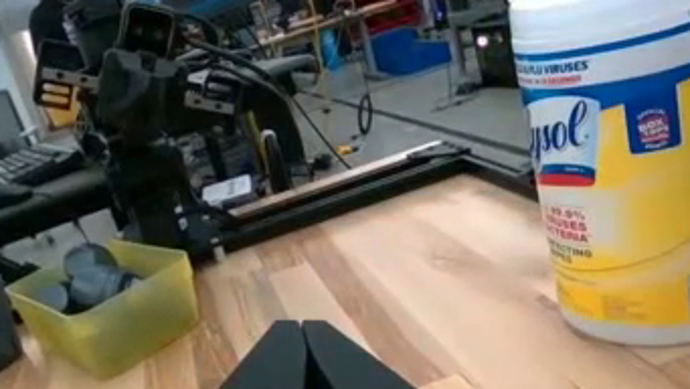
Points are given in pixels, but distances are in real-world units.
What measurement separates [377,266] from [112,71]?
0.297 metres

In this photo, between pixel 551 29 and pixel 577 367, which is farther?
pixel 577 367

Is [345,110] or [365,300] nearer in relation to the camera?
[365,300]

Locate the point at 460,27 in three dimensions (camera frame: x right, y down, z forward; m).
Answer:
(0.937, -1.397, 5.848)

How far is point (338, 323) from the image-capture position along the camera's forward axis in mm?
537

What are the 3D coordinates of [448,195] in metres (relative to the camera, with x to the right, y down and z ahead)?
(0.112, 0.002, 0.765)

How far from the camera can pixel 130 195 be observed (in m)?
0.711

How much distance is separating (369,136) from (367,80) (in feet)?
5.211

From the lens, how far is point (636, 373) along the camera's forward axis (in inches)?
15.59

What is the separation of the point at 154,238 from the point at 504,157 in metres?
0.409

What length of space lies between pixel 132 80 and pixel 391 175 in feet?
1.321

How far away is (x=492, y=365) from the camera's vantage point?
0.433 m

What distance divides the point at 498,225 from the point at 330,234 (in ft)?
0.611

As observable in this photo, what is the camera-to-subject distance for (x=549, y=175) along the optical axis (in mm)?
415

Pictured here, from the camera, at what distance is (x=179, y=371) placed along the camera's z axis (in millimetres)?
517

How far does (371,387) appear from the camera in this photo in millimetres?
78

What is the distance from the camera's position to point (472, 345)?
462mm

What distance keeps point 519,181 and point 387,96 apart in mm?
5244

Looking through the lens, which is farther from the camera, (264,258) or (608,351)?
(264,258)

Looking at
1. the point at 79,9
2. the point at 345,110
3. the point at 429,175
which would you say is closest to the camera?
the point at 79,9

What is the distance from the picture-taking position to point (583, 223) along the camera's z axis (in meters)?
0.407

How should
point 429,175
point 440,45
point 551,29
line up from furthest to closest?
point 440,45 → point 429,175 → point 551,29

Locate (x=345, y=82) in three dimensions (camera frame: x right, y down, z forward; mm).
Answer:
(-27, -1016, 6140)
